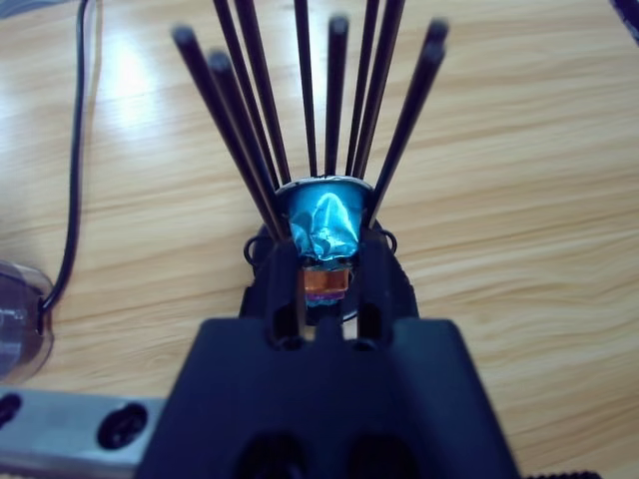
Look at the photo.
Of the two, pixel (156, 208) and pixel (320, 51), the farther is pixel (320, 51).
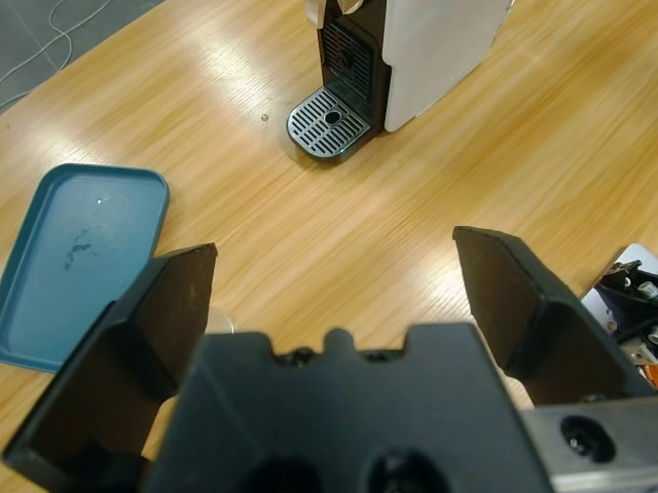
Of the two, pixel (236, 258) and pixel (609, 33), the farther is pixel (609, 33).
